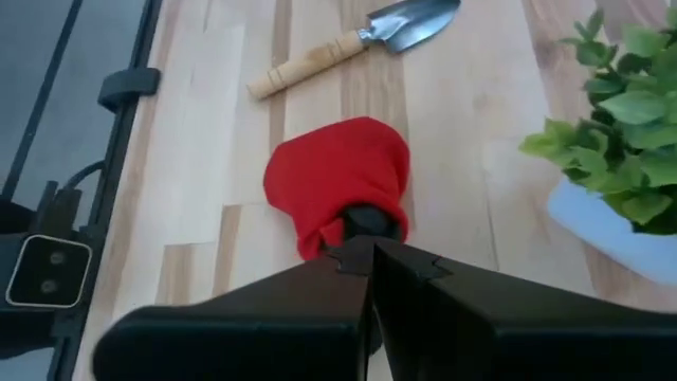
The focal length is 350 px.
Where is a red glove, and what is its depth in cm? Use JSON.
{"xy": [336, 168], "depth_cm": 18.7}
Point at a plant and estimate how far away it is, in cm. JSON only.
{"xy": [615, 152], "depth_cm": 10.0}
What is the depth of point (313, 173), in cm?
19.1
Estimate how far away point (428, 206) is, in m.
0.211
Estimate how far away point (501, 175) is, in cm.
20.7
